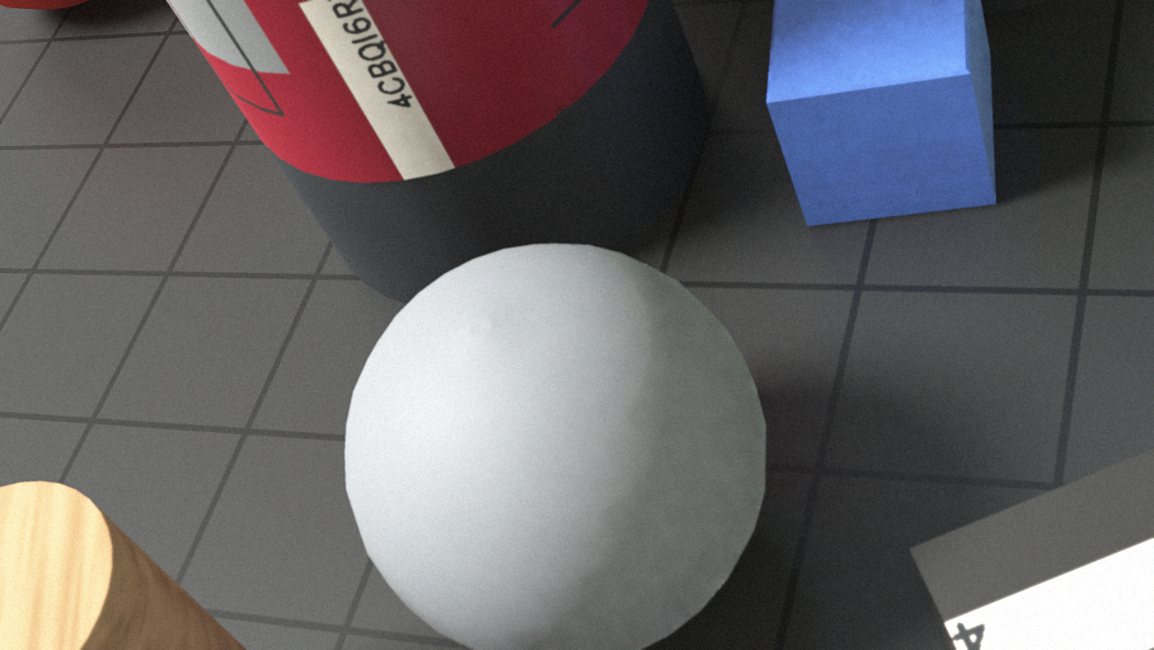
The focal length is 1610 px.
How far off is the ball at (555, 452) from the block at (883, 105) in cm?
10.0 centimeters.
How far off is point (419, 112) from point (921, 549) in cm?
11.5 centimeters.
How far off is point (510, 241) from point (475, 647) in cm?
9.4 centimeters.
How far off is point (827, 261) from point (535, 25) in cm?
7.2 centimeters.
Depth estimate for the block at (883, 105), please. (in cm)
28.4 centimeters.
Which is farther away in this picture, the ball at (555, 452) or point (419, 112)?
Point (419, 112).
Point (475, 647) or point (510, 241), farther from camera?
Point (510, 241).
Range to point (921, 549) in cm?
24.4 centimeters.
